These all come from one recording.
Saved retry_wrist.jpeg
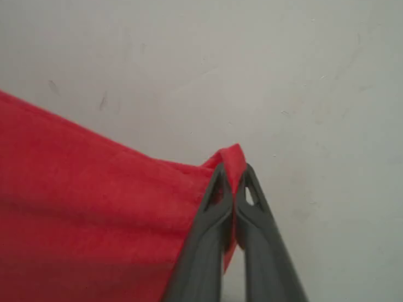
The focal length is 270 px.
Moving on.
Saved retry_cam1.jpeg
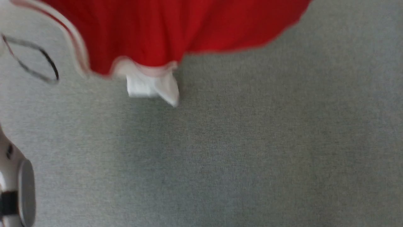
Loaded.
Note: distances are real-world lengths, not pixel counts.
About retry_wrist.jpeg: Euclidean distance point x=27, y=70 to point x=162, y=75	6.5 inches.
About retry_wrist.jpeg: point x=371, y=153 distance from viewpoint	11.9 inches.
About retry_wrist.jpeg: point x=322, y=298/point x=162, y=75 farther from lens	Point x=322, y=298.
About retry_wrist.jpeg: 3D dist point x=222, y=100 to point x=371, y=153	7.4 inches.
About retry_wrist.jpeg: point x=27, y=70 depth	13.4 inches.
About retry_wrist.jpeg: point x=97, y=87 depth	13.0 inches.
